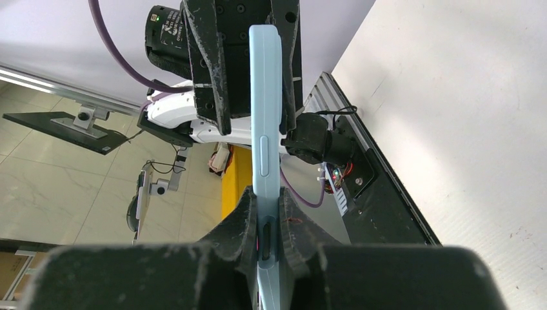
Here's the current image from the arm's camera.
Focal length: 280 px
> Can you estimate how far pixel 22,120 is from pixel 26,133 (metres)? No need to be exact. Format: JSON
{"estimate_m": 3.0}
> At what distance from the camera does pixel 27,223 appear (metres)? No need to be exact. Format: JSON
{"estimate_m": 2.3}
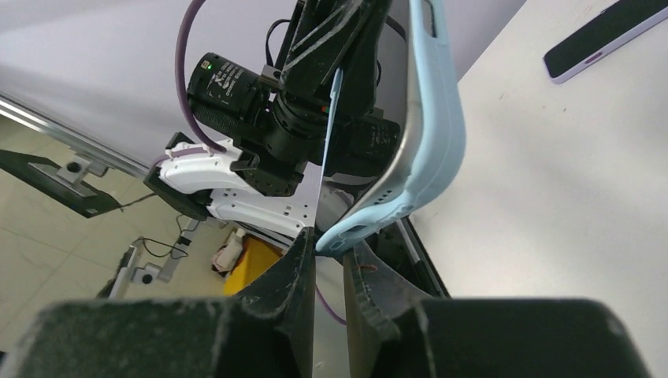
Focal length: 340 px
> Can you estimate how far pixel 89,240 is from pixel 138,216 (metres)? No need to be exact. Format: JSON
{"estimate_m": 0.5}
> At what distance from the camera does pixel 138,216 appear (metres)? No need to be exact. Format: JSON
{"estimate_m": 3.2}
